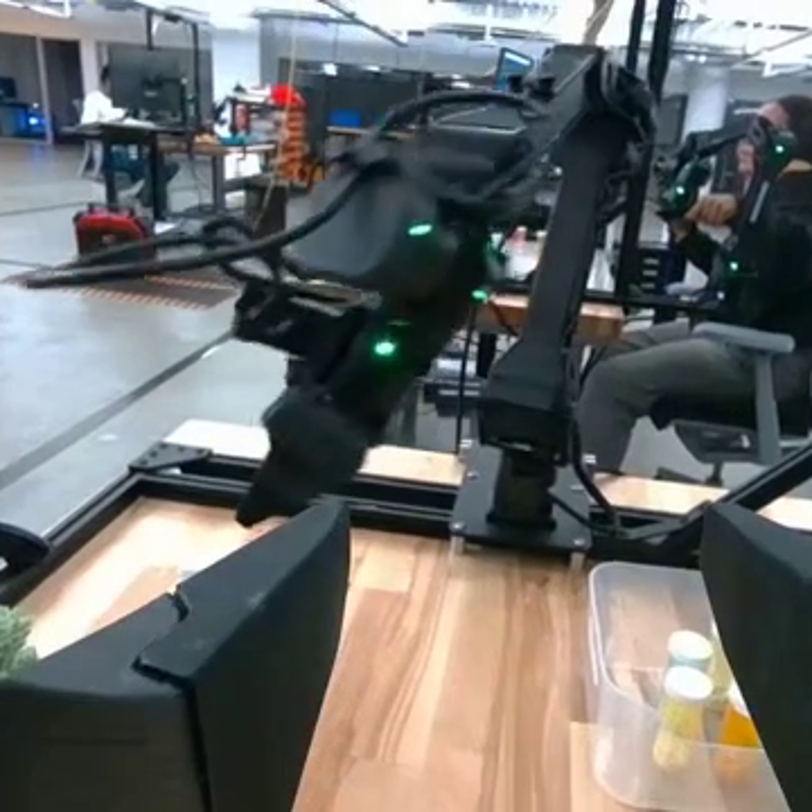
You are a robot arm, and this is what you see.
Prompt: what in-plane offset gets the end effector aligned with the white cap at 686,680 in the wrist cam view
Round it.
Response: 0.11 m right, then 0.24 m down

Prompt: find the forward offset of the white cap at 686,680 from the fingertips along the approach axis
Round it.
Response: 0.25 m

